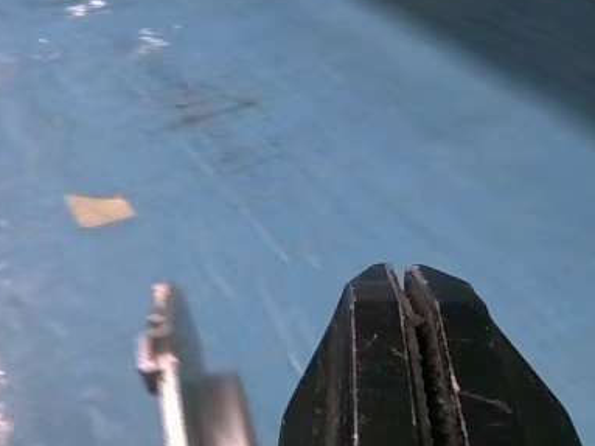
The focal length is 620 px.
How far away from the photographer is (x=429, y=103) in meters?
0.399

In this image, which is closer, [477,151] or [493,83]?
[477,151]

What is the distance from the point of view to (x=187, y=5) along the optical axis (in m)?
0.494

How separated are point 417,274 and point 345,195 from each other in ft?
0.756

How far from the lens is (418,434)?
0.205 feet

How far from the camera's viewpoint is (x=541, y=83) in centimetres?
42.9

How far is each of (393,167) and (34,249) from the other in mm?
187

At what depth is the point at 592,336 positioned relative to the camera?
25.4 cm

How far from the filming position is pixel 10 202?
30.1 cm

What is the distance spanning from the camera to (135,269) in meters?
0.271

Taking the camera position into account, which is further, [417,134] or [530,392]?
[417,134]

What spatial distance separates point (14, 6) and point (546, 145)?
39.6cm

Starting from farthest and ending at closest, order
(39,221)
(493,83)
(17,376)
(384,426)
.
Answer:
1. (493,83)
2. (39,221)
3. (17,376)
4. (384,426)

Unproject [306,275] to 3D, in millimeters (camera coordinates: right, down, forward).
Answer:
(5, 24, 274)

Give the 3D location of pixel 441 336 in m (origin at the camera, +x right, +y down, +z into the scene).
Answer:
(0.018, 0.014, 0.075)

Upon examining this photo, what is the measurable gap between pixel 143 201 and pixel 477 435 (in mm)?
265

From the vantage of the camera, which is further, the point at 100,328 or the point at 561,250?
the point at 561,250

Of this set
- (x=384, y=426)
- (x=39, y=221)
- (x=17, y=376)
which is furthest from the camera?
(x=39, y=221)

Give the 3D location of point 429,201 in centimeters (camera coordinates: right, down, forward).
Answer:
(7.0, -1.1, 31.9)

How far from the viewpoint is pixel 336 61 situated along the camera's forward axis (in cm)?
43.6

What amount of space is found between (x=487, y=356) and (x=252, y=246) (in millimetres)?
219

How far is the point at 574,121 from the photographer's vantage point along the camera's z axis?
1.285ft

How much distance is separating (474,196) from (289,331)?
137 mm
